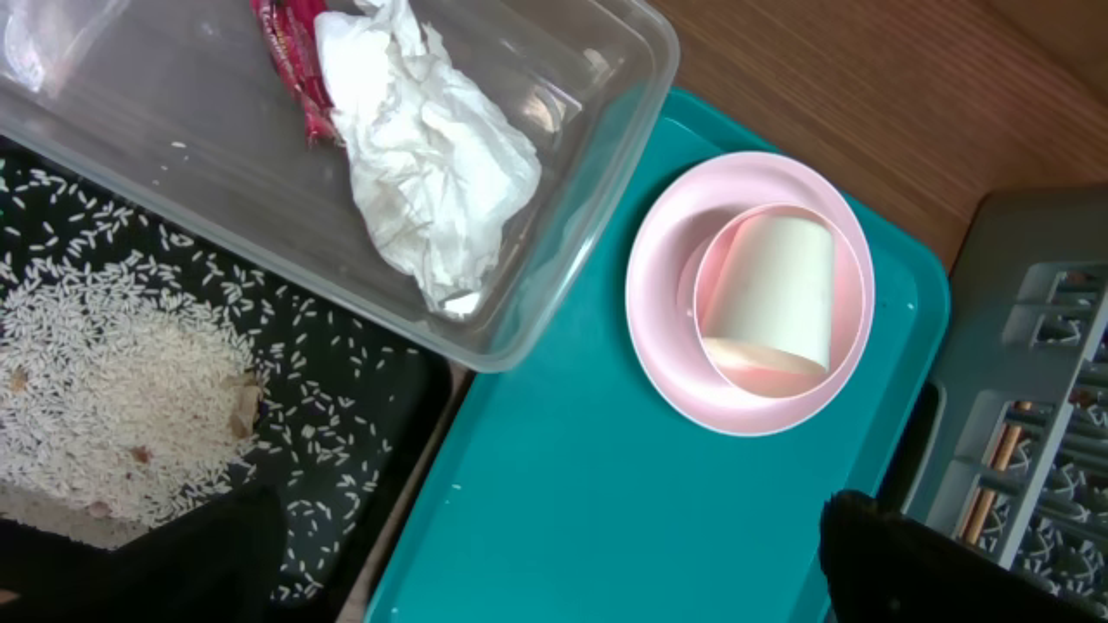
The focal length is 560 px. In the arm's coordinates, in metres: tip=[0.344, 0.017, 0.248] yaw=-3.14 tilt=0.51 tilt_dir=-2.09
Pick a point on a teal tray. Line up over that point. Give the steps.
Teal tray: at (601, 513)
Where the gripper would land: (442, 359)
Gap right in the picture ≈ 0.104 m
Gap up in the picture ≈ -0.104 m
Picture right, in the arm's axes = (cos(yaw), sin(yaw)) = (cos(-3.14), sin(-3.14)) = (-1.000, -0.002)
Picture up, in the arm's axes = (-sin(yaw), cos(yaw)) = (0.002, -1.000)
Move = gap right × picture right + gap up × picture up = 0.104 × (-1.000, -0.002) + (-0.104) × (0.002, -1.000) = (-0.104, 0.104) m
Target = tip + move = (0.344, 0.017) + (-0.104, 0.104) = (0.240, 0.121) m
Distance to move = √((-0.104)² + 0.104²) = 0.147 m
Lined up to begin with (within 0.02 m)? 0.147 ≥ 0.02, so no
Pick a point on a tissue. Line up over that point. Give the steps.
Tissue: at (444, 163)
Where the gripper would land: (442, 359)
Gap right in the picture ≈ -0.003 m
Gap up in the picture ≈ 0.108 m
Picture right, in the arm's axes = (cos(yaw), sin(yaw)) = (cos(-3.14), sin(-3.14)) = (-1.000, -0.002)
Picture up, in the arm's axes = (-sin(yaw), cos(yaw)) = (0.002, -1.000)
Move = gap right × picture right + gap up × picture up = -0.003 × (-1.000, -0.002) + 0.108 × (0.002, -1.000) = (0.003, -0.108) m
Target = tip + move = (0.344, 0.017) + (0.003, -0.108) = (0.347, -0.091) m
Distance to move = √(0.003² + (-0.108)²) = 0.108 m
Lined up to begin with (within 0.02 m)? 0.108 ≥ 0.02, so no
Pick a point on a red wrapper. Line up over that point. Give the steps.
Red wrapper: at (298, 28)
Where the gripper would land: (442, 359)
Gap right in the picture ≈ -0.074 m
Gap up in the picture ≈ 0.167 m
Picture right, in the arm's axes = (cos(yaw), sin(yaw)) = (cos(-3.14), sin(-3.14)) = (-1.000, -0.002)
Picture up, in the arm's axes = (-sin(yaw), cos(yaw)) = (0.002, -1.000)
Move = gap right × picture right + gap up × picture up = -0.074 × (-1.000, -0.002) + 0.167 × (0.002, -1.000) = (0.074, -0.167) m
Target = tip + move = (0.344, 0.017) + (0.074, -0.167) = (0.418, -0.150) m
Distance to move = √(0.074² + (-0.167)²) = 0.183 m
Lined up to begin with (within 0.02 m)? 0.183 ≥ 0.02, so no
